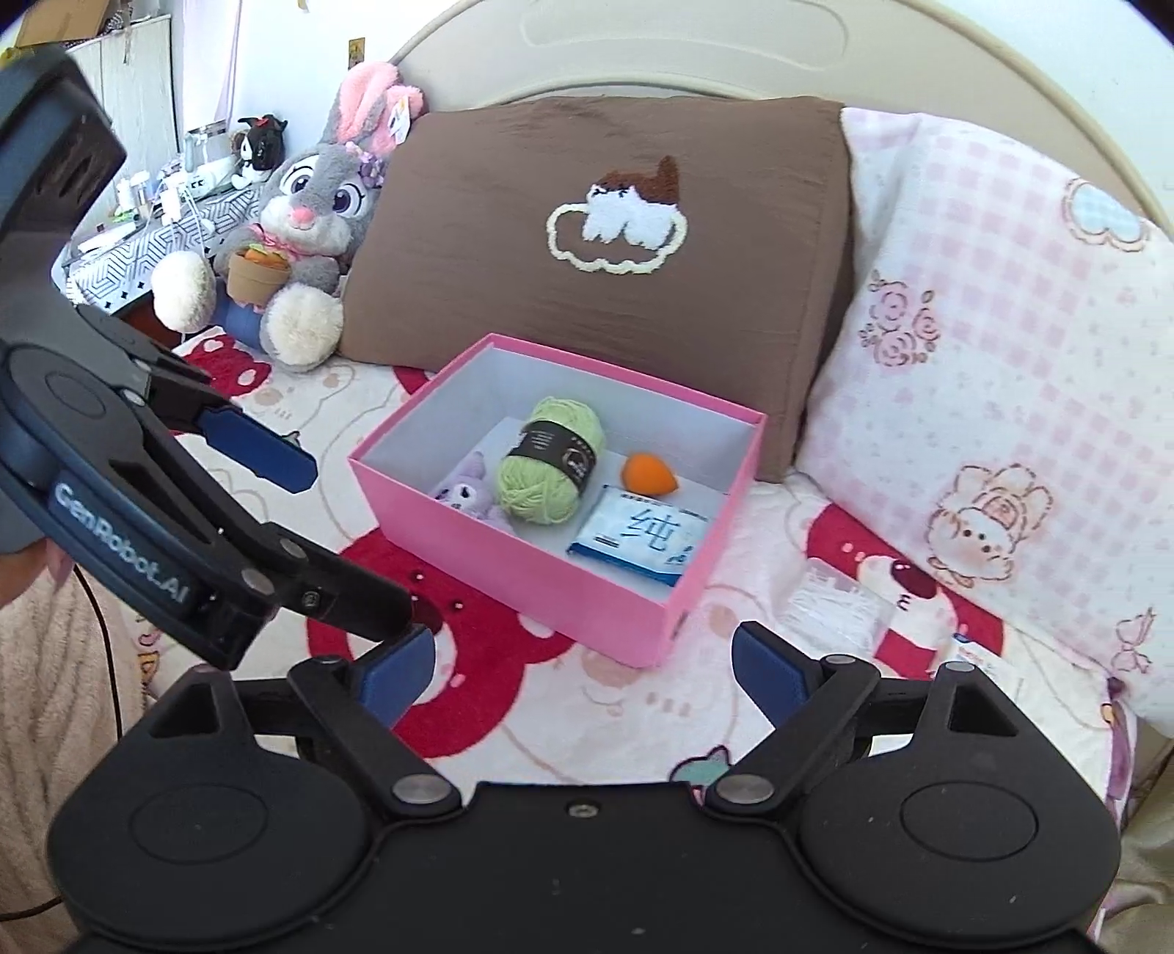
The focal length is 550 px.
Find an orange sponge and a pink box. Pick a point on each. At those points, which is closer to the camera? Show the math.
Orange sponge: at (646, 475), depth ≈ 50.2 cm
Pink box: at (629, 617), depth ≈ 35.2 cm
Comparison: 35.2 < 50.2
Closer: pink box
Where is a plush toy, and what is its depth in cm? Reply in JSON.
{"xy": [462, 492], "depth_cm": 48.8}
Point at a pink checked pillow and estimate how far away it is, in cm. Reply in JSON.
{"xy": [992, 405], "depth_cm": 34.0}
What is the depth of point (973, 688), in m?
0.072
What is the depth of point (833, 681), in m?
0.084
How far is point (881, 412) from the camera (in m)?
0.413
